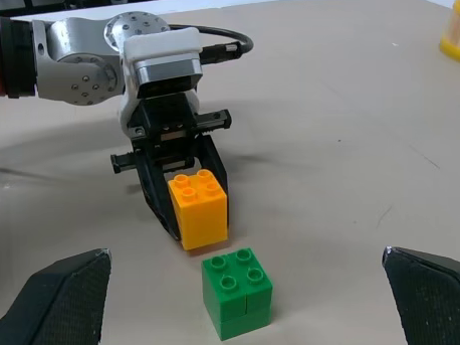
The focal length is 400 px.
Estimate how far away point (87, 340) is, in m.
0.082
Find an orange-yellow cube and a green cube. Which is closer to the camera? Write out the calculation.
Orange-yellow cube: pixel (198, 195), depth ~ 25.4 cm
Green cube: pixel (236, 285), depth ~ 20.7 cm
Comparison: 20.7 < 25.4
Closer to the camera: green cube
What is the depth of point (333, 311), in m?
0.233
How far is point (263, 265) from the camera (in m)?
0.260
